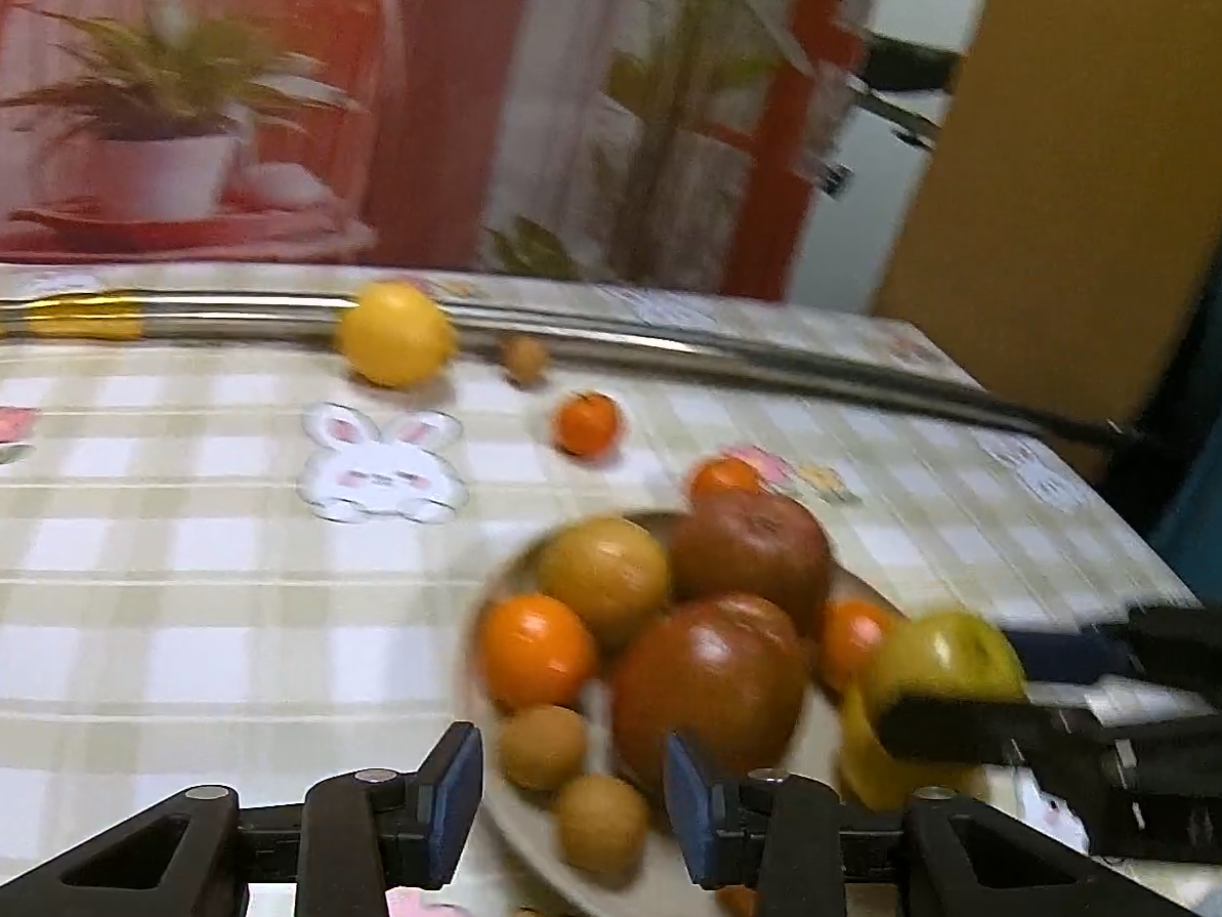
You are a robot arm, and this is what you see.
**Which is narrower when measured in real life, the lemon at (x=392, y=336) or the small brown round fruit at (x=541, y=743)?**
the small brown round fruit

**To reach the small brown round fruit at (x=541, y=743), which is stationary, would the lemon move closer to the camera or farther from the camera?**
closer

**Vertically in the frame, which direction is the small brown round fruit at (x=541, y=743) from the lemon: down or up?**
down

